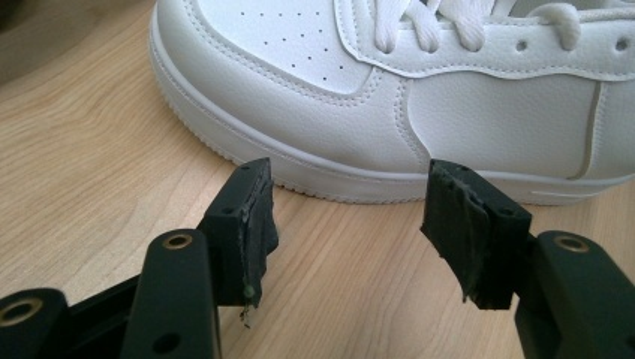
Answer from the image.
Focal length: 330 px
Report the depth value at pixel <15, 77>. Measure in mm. approx. 144 millimeters
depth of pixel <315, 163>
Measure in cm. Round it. approx. 14 centimeters
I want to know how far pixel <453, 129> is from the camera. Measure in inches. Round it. approx. 6 inches
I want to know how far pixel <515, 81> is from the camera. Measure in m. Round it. approx. 0.13 meters
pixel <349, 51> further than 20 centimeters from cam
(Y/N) N
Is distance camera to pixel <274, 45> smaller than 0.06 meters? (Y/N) N
